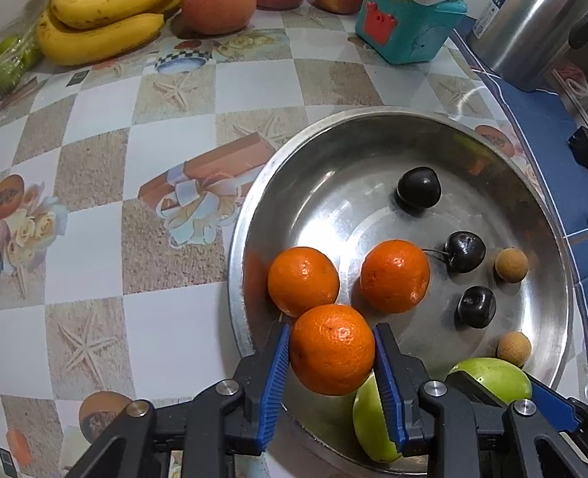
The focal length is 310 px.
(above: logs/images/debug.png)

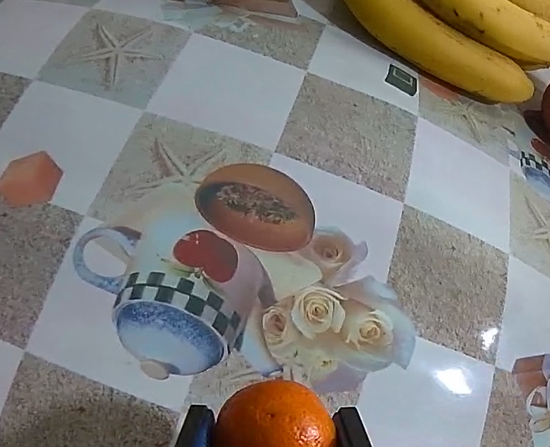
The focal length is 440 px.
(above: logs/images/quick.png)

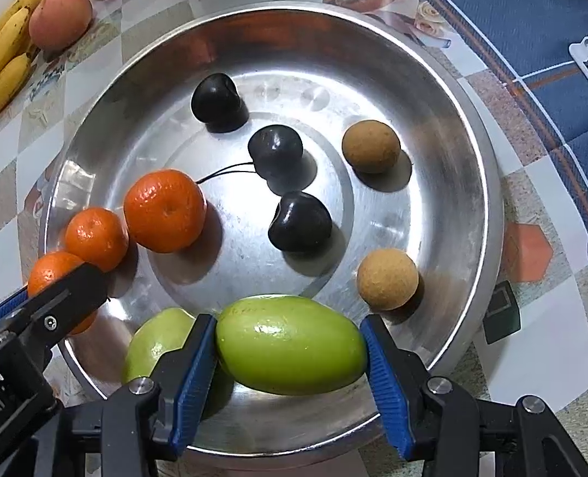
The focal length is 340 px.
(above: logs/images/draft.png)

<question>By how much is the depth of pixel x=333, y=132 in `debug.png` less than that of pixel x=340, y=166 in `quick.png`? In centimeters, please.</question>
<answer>3.3 cm</answer>
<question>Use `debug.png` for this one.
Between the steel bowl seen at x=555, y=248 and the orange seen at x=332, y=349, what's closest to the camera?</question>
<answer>The orange</answer>
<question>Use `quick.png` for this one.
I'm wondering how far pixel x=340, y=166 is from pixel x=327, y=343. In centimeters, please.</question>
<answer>8.6 cm</answer>
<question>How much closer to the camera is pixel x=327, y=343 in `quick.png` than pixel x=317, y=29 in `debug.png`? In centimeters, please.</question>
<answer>8.9 cm</answer>
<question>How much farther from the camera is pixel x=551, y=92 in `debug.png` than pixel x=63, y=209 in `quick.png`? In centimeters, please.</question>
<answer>13.6 cm</answer>
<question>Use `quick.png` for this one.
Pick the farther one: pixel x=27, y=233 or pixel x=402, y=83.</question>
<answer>Pixel x=402, y=83</answer>
